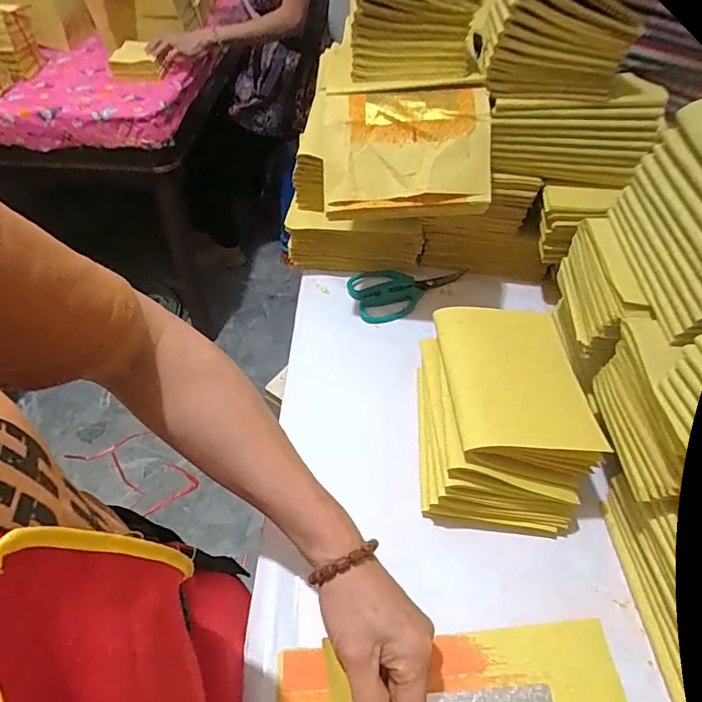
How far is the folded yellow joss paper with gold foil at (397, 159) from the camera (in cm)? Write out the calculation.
Edges: (323, 149), (490, 149)
True size ~ 16.4 cm
Size in the image = 490 - 323 = 167 px
Focal length ~ 490 px
Distance from the camera = focal length * true size / size in the image = 490 * 16.4 / 167 = 48.1 cm
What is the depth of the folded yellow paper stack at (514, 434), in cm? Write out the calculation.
Edges: (516, 310), (516, 530)
True size ~ 19.3 cm
Size in the image = 530 - 310 = 220 px
Distance from the camera = focal length * true size / size in the image = 490 * 19.3 / 220 = 43.0 cm
